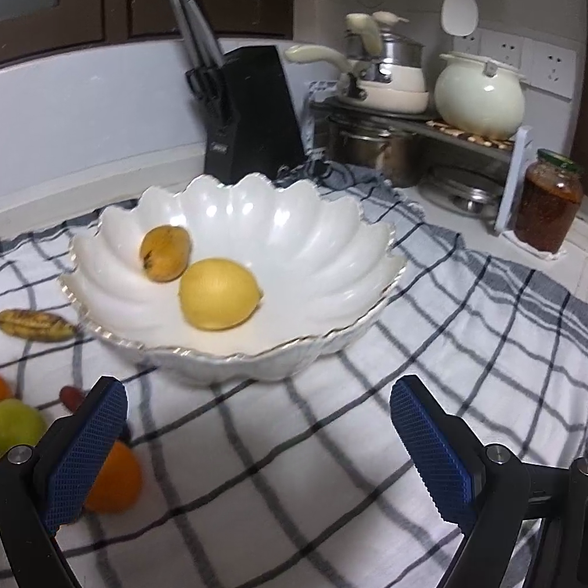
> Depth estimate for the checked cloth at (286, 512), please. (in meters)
0.172
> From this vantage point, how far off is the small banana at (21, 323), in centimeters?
26.5
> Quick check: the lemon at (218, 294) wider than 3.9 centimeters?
yes
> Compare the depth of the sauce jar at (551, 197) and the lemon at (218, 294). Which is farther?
sauce jar
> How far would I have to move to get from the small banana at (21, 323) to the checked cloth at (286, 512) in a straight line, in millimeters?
260
